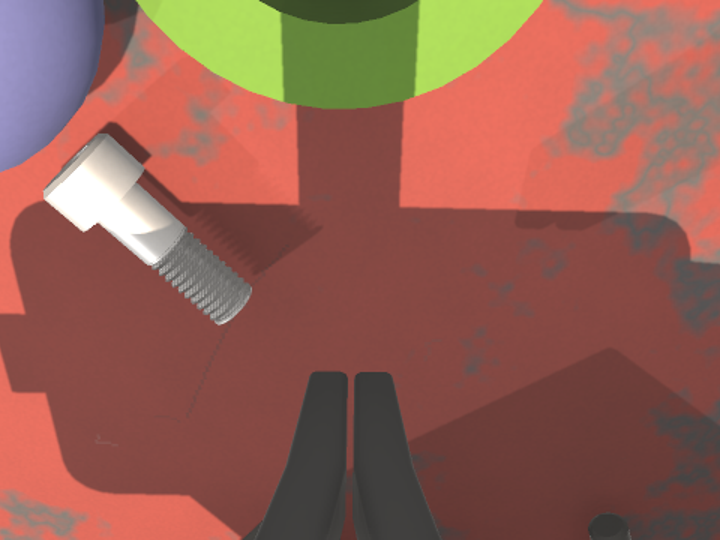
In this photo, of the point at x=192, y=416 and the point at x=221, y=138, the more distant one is the point at x=192, y=416.
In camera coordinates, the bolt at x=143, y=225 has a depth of 106 mm.
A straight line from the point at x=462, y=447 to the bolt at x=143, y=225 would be 71 mm long.
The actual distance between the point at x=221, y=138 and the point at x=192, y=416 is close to 54 mm.
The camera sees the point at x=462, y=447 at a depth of 140 mm.
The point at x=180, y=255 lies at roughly 109 mm from the camera.
